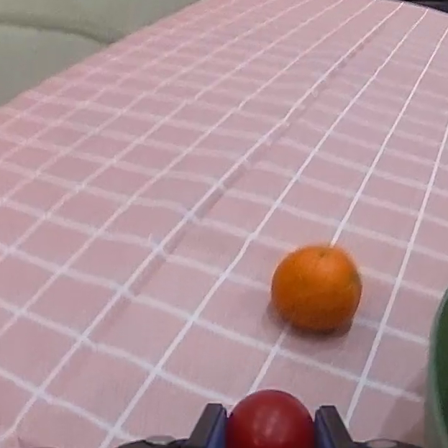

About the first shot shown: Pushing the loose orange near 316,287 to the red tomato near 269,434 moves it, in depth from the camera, closer
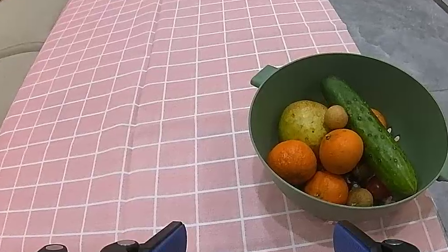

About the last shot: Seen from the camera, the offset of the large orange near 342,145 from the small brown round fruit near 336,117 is 0.001 m right, 0.028 m down and 0.022 m back.
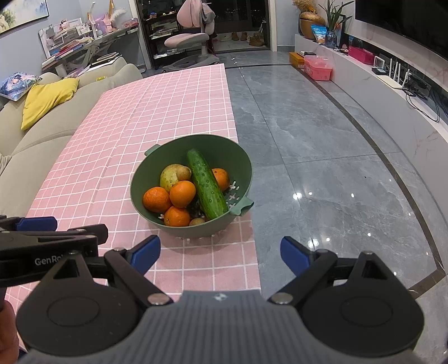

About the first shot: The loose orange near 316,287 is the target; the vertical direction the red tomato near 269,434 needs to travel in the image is up.
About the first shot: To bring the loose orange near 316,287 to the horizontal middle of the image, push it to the left.
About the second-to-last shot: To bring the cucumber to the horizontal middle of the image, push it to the left.
